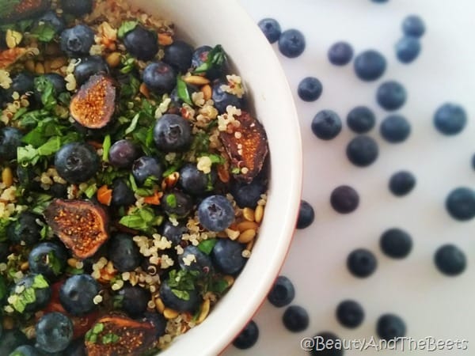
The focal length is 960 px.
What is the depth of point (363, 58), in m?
0.402
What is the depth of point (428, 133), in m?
0.399
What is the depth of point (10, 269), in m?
0.348
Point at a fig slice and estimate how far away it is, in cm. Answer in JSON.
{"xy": [245, 147], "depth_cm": 34.5}
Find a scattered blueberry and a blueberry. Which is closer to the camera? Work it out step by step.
Scattered blueberry: at (450, 119), depth: about 39.6 cm
Blueberry: at (77, 162), depth: about 34.0 cm
Compare the depths: 34.0 < 39.6
Answer: blueberry
